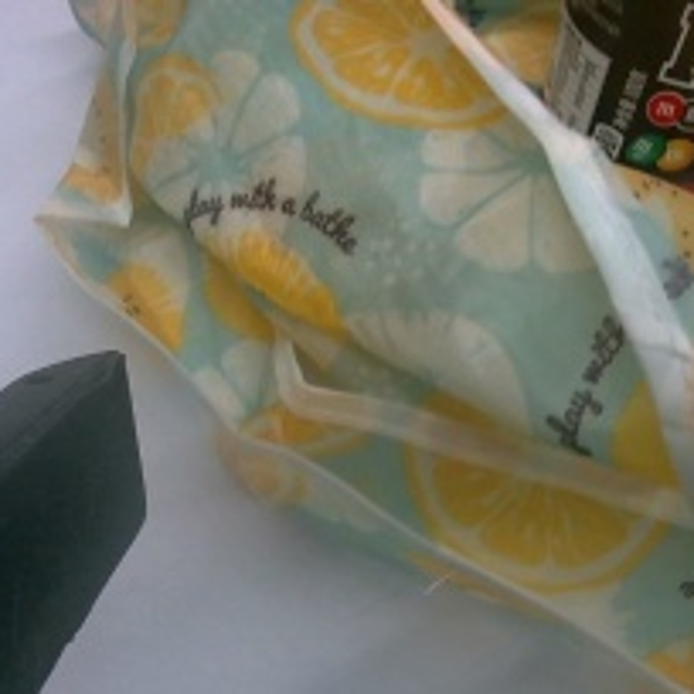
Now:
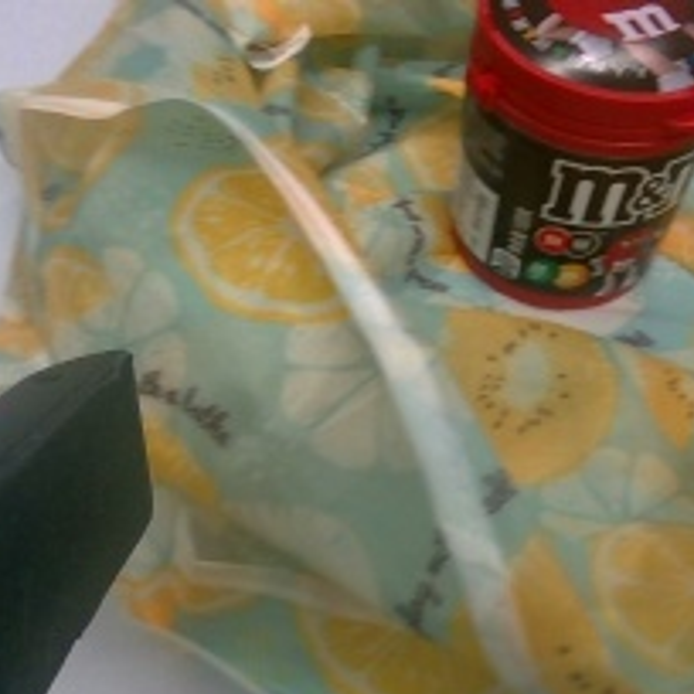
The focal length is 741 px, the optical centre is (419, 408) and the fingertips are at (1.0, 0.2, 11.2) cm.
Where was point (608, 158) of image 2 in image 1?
out of view
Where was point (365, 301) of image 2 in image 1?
[519, 96]
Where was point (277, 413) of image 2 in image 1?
[414, 213]
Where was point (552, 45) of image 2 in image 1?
out of view
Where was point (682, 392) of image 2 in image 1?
out of view
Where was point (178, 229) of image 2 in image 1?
[298, 36]
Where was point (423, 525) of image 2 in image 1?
[580, 330]
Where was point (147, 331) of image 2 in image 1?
[261, 138]
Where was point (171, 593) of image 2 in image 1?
[271, 434]
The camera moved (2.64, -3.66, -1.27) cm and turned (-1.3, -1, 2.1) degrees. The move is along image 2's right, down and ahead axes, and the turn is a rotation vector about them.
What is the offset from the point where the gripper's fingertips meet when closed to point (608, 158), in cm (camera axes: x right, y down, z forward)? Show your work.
Same point in image 1: out of view, so can't triangulate
Estimated depth ≈ 16.7 cm
Right of the camera = (x - centre x) * depth / focal length = (608 - 419) * 16.7 / 741 = 4.3 cm
Down from the camera = (y - centre y) * depth / focal length = (158 - 408) * 16.7 / 741 = -5.6 cm
Offset = (right, down, depth) - fingertips = (4.3, -5.6, 16.7) - (1.0, 0.2, 11.2) = (3.3, -5.8, 5.5) cm
Between the fingers? no
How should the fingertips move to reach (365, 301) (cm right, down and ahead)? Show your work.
Same point in image 1: (519, 96)
Lens distortion: small
Without the rotation = (519, 96) rotated by (1.3, 1, -2.1) degrees = (521, 71)
Parallax in y = 71 - 301 = -230 px
Pixels from centre = 71 - 408 = -337 px
Depth = (focal length * move down - pixels from centre * move ahead) / parallax = (741 * (-3.66) - (-337) * (-1.27)) / (-230) = (-2712.06 - 427.99) / (-230) = -3140.05 / (-230) = 13.7 cm
Right of the camera = (x - centre x) * depth / focal length = (365 - 419) * 13.7 / 741 = -1.0 cm
Down from the camera = (y - centre y) * depth / focal length = (301 - 408) * 13.7 / 741 = -2.0 cm
Offset = (right, down, depth) - fingertips = (-1.0, -2.0, 13.7) - (1.0, 0.2, 11.2) = (-2.0, -2.2, 2.5) cm
Between the fingers? no
